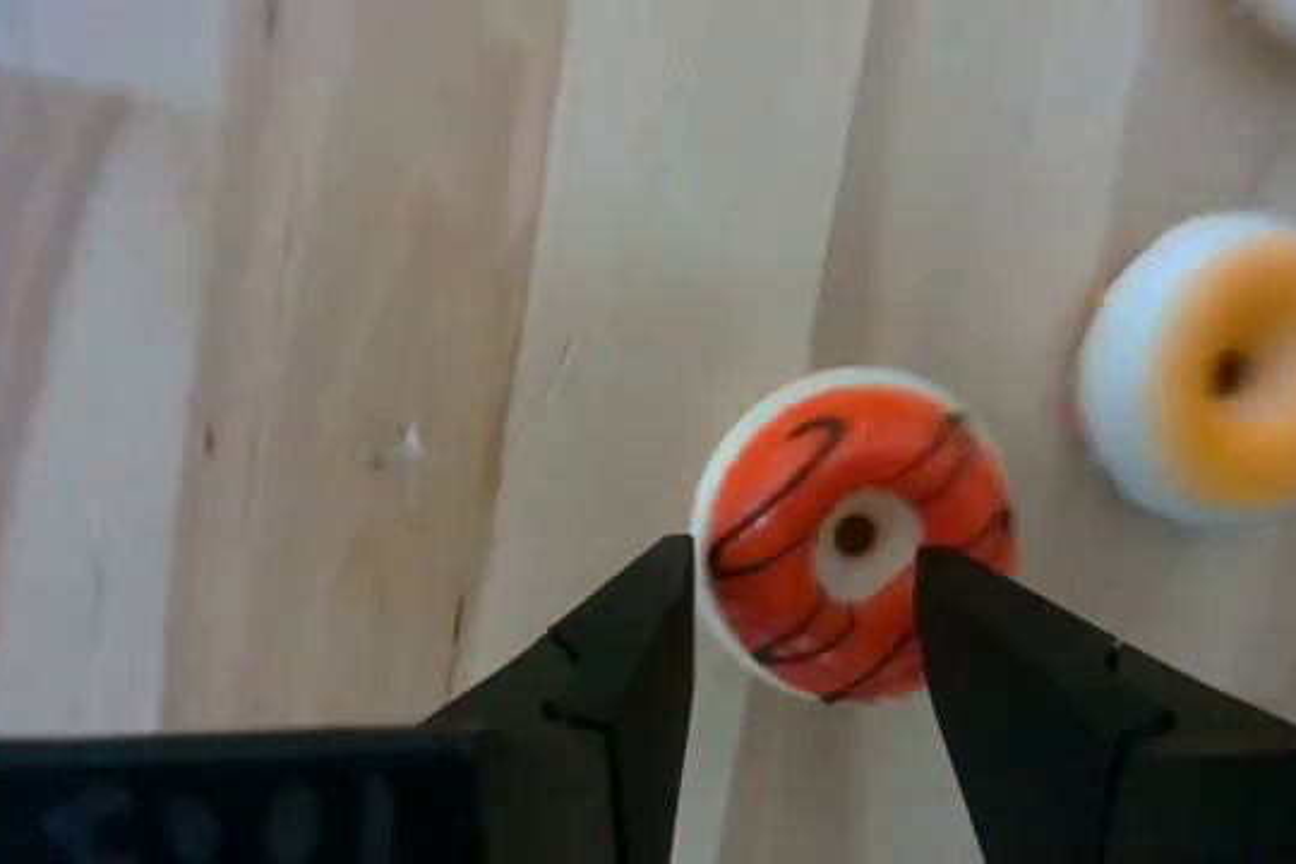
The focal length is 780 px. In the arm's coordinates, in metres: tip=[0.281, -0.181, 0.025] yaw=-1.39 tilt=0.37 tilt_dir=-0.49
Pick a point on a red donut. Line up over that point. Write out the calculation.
Red donut: at (853, 531)
Spot straight below the gripper: (815, 574)
Offset right in the image ≈ 0.009 m
Offset up in the image ≈ 0.004 m
Image right, in the arm's axes = (cos(yaw), sin(yaw)) = (cos(-1.39), sin(-1.39)) = (0.180, -0.984)
Image up, in the arm's axes = (-sin(yaw), cos(yaw)) = (0.984, 0.180)
Move = offset right · image right + offset up · image up = 0.009 · (0.180, -0.984) + 0.004 · (0.984, 0.180) = (0.006, -0.008) m
Goal = tip + move = (0.281, -0.181) + (0.006, -0.008) = (0.287, -0.189) m
Distance to move = √(0.006² + (-0.008)²) = 0.010 m
Already lined up (within 0.02 m)? 0.010 < 0.02, so yes
